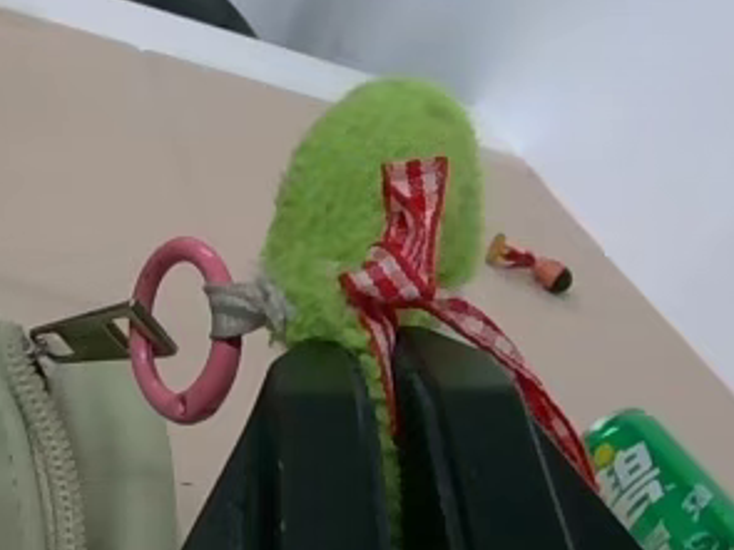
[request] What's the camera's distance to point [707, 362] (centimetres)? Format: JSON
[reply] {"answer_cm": 73.2}
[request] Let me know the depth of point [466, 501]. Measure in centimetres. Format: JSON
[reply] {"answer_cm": 7.0}
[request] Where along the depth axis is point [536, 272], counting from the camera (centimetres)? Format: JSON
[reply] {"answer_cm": 71.9}
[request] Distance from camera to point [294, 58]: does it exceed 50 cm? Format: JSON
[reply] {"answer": true}
